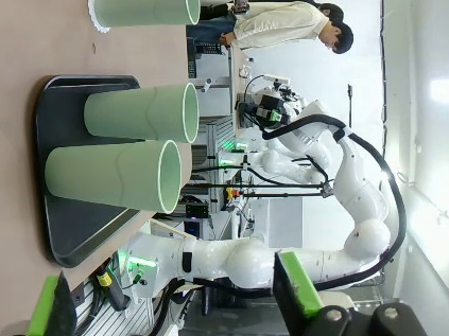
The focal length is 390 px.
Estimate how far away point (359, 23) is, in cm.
318.5
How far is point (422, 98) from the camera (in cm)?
376.3
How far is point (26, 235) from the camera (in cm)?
43.3
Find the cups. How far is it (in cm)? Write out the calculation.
Location: (139, 113)
Edges: (84, 112), (199, 112)
Apparent size = 199 - 84 = 115 px
Physical size: about 16.8 cm
Depth = focal length * physical size / apparent size = 390 * 16.8 / 115 = 57.0 cm
